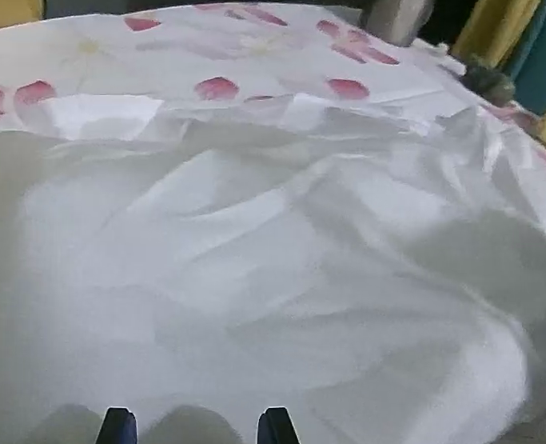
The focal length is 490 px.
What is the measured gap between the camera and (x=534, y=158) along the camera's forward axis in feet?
1.373

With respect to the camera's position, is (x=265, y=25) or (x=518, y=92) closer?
(x=265, y=25)

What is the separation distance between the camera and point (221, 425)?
0.147 meters

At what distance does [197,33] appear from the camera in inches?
16.19

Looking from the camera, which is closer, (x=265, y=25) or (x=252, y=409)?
(x=252, y=409)

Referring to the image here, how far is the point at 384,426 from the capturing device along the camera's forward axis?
0.140 metres

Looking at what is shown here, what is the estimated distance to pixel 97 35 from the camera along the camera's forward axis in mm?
362

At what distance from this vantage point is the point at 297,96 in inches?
14.11

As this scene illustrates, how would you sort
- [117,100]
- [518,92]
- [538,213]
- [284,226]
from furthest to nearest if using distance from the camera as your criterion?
[518,92]
[538,213]
[117,100]
[284,226]

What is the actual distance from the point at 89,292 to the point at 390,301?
10.8 centimetres

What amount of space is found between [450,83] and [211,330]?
44.7cm

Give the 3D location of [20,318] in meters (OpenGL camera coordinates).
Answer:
(-0.087, -0.032, -0.152)

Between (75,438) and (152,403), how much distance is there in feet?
0.090

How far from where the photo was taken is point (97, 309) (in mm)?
164

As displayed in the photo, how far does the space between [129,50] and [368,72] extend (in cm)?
21.8

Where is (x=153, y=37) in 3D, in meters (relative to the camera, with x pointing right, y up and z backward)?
(-0.093, 0.156, -0.383)

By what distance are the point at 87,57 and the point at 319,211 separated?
0.747 ft

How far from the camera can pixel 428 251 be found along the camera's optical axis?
199mm

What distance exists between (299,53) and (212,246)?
300 millimetres

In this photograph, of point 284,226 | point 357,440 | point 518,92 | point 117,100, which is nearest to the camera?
point 357,440

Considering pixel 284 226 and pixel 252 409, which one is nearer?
pixel 252 409

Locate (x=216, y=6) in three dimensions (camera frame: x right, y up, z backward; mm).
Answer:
(-52, 228, -484)

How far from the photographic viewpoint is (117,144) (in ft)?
0.793
